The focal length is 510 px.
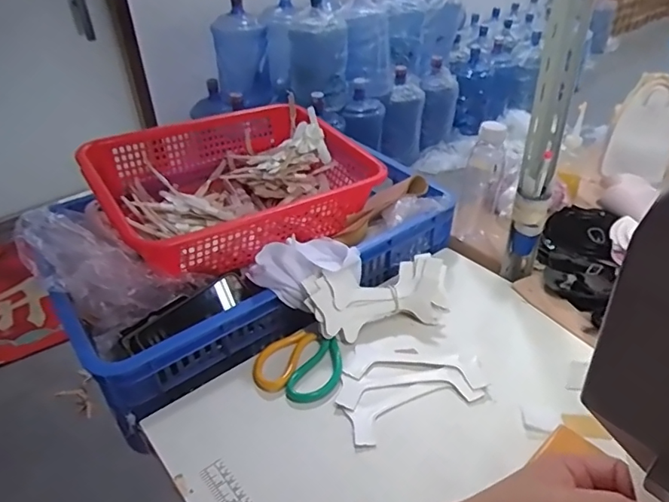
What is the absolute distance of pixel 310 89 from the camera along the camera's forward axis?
223.3cm

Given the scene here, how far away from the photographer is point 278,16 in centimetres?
217.9

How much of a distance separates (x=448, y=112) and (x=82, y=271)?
224.4 cm

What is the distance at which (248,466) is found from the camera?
20.64 inches

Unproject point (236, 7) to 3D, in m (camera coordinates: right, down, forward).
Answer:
(-0.388, -0.962, 1.995)

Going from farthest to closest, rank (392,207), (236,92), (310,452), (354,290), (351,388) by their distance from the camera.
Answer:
(236,92) > (392,207) > (354,290) > (351,388) > (310,452)

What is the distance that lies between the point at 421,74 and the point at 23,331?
6.559 feet

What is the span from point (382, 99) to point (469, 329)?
6.050ft

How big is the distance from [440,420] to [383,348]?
0.404 ft

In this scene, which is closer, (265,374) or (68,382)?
(265,374)

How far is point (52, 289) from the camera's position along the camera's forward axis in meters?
0.665

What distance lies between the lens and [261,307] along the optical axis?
0.645 m

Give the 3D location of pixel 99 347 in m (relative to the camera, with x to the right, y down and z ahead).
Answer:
(-0.295, 0.121, 0.632)

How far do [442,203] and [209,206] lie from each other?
0.375m

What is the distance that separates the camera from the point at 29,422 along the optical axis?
4.606 ft

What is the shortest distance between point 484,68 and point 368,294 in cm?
237.8

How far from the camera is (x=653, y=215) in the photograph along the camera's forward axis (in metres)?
0.155

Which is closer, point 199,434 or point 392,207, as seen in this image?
point 199,434

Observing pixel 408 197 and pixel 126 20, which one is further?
pixel 126 20

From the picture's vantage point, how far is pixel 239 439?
546 mm

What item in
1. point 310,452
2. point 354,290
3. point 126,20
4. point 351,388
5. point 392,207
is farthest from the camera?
point 126,20

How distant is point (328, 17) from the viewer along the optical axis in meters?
2.031

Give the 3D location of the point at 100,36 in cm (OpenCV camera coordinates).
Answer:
(-96.8, -88.7, 209.0)
